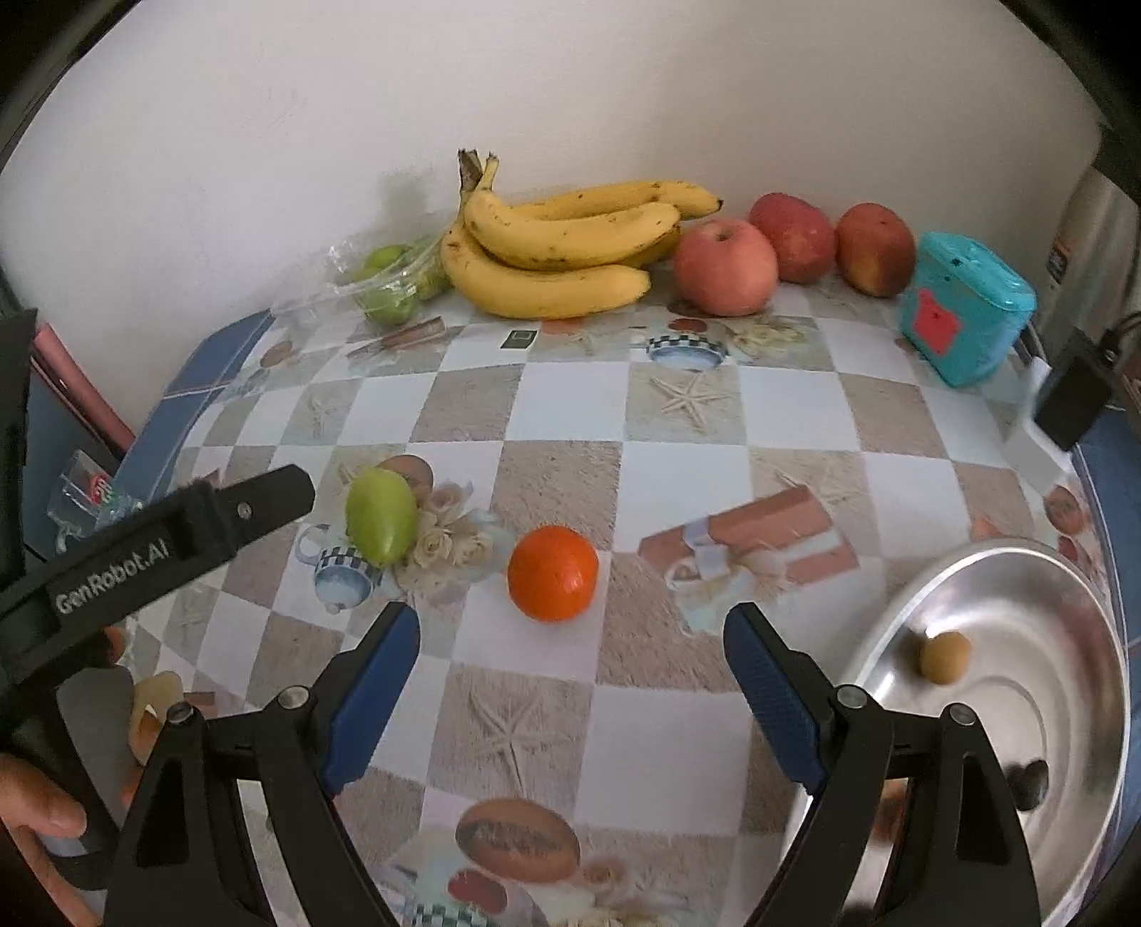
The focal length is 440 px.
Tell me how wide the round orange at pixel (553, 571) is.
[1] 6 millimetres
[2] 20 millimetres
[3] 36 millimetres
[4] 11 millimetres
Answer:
3
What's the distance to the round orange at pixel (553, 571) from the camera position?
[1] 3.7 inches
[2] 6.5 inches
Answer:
2
